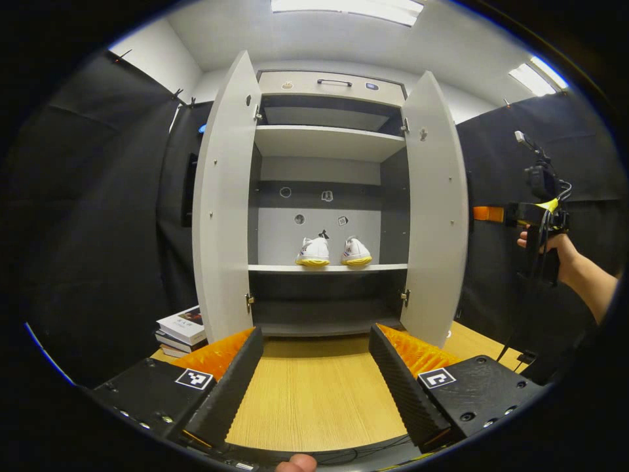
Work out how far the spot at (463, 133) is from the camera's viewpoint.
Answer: Its depth is about 962 mm.
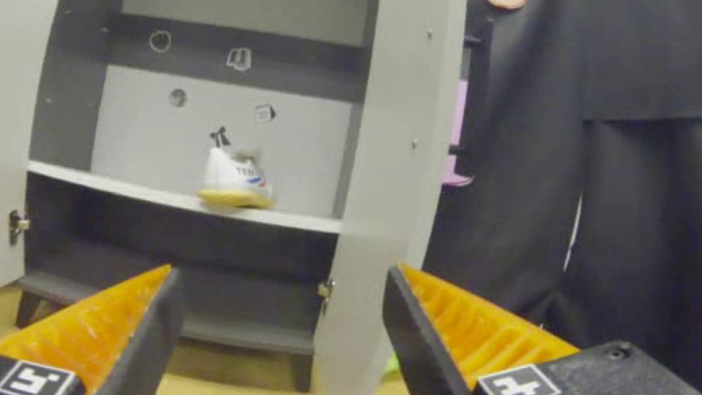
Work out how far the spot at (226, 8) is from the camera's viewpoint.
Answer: Its depth is about 755 mm.
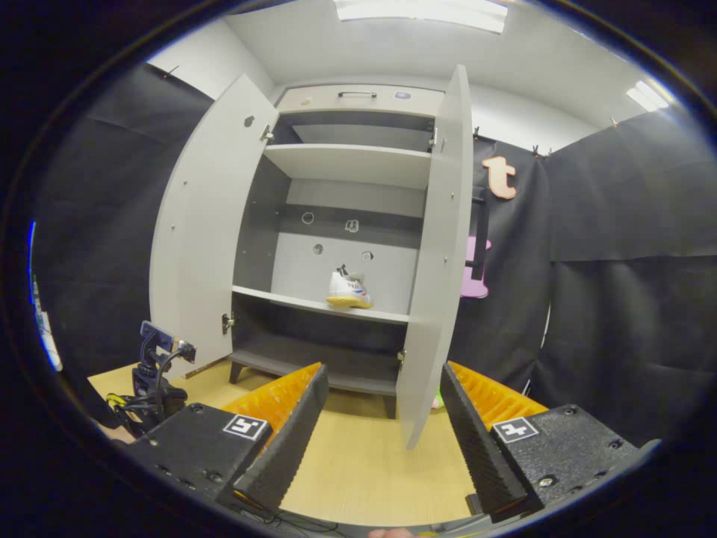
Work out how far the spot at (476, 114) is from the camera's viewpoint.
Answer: Its depth is about 1074 mm.
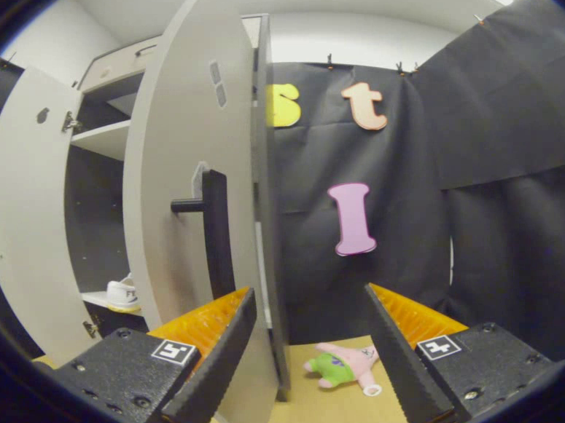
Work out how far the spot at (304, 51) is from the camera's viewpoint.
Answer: Its depth is about 967 mm.
